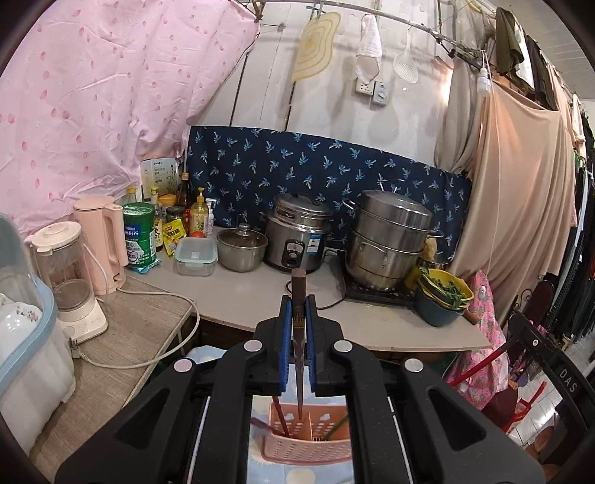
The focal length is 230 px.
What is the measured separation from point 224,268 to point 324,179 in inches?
22.42

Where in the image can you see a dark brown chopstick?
(298, 298)

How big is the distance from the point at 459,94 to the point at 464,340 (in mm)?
1160

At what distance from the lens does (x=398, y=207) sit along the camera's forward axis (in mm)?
652

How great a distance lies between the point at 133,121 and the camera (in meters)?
0.573

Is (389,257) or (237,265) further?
(237,265)

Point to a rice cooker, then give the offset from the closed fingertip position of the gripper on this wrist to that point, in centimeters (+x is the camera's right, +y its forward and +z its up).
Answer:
(297, 234), offset (-0.2, 66.0, 5.8)

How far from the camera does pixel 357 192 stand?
39.42 inches

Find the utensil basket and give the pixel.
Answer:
(309, 439)

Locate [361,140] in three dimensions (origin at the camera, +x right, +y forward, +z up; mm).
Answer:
(313, 1025, 501)

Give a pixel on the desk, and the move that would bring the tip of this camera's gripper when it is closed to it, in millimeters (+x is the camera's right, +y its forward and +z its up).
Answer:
(260, 293), offset (-119, 569, -130)

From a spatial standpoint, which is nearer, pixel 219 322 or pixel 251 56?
pixel 219 322

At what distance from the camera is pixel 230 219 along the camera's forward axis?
1.127 meters

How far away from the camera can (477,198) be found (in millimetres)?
842

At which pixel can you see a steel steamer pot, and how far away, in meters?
[386, 238], 0.689 meters

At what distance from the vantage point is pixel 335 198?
101.9 cm

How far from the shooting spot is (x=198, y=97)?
0.814 m

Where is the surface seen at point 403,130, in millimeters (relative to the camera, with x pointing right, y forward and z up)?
(541, 993, 572)

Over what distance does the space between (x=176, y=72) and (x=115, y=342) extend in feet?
3.003

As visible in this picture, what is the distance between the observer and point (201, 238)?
82.1 centimetres

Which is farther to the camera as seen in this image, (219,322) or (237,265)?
(237,265)

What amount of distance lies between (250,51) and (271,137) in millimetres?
547
